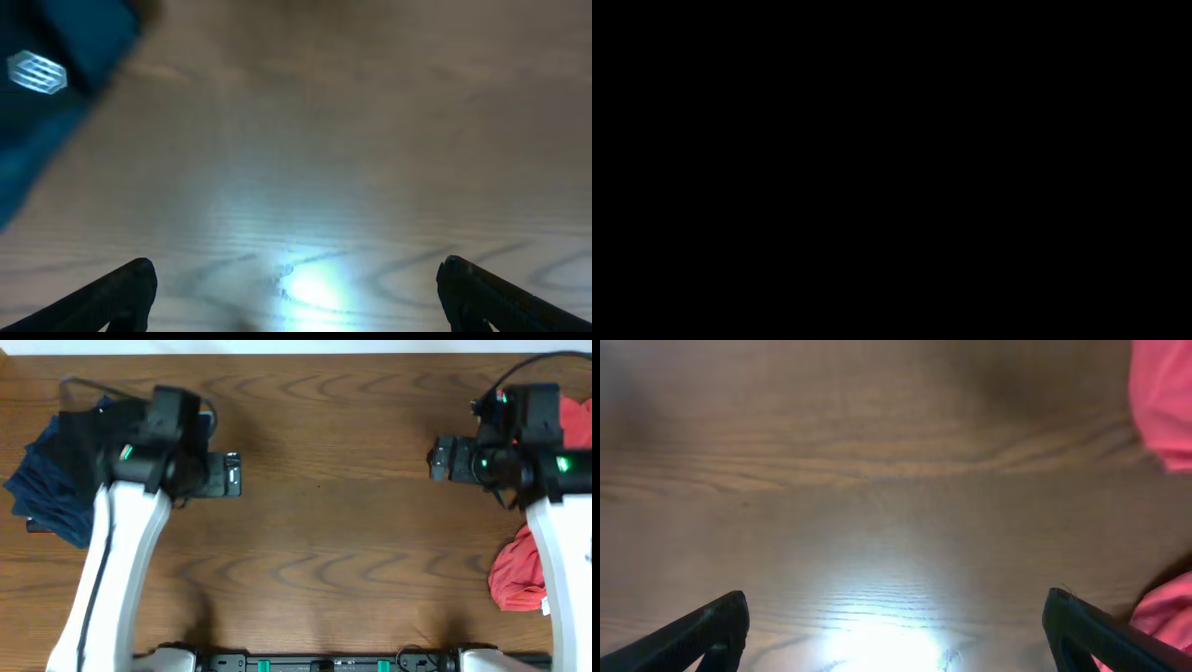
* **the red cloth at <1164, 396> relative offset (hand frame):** 27.3 cm to the right, 4.7 cm up, 25.1 cm forward
